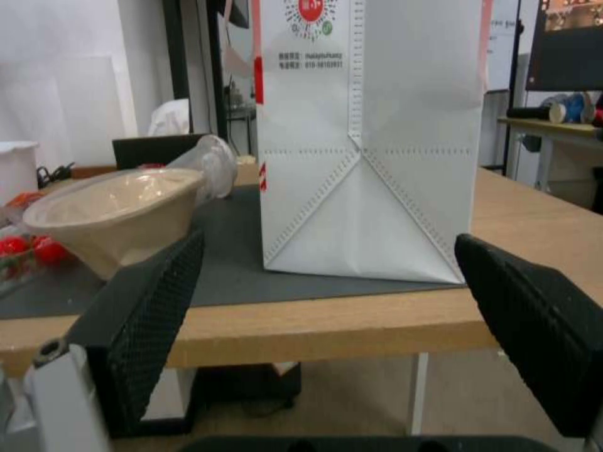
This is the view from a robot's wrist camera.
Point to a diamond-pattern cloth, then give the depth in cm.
No diamond-pattern cloth in this image.

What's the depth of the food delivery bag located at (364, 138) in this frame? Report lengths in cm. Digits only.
25.7

